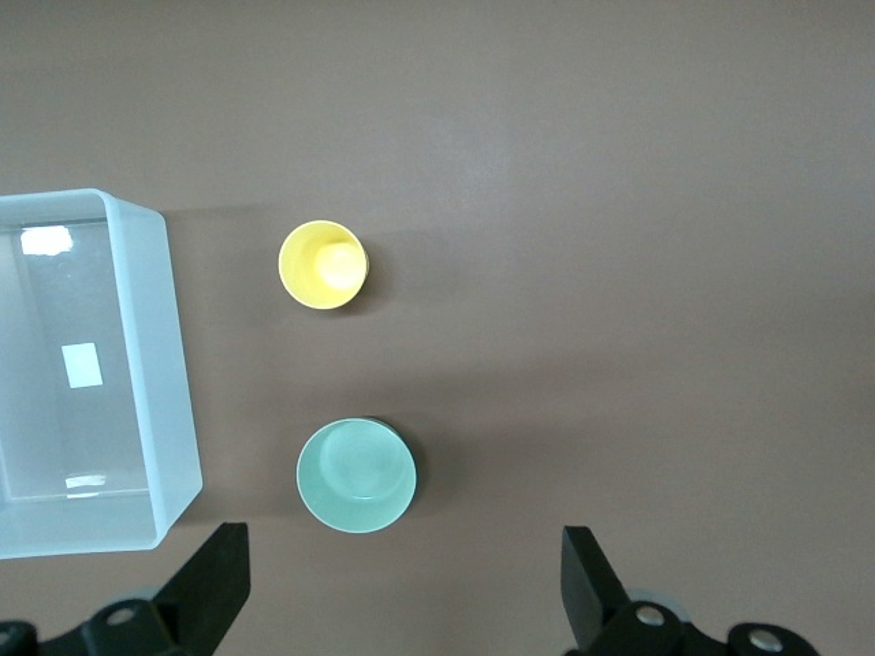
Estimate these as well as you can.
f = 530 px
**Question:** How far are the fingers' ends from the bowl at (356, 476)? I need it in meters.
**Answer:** 0.437 meters

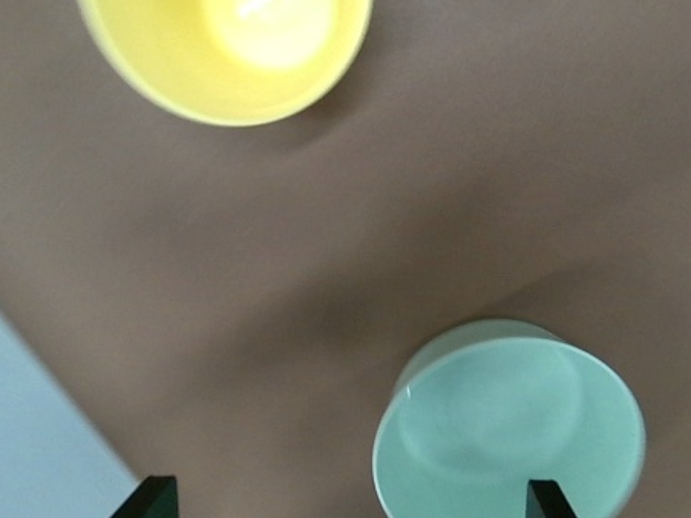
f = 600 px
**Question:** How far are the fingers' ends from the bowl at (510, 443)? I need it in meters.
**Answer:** 0.167 meters

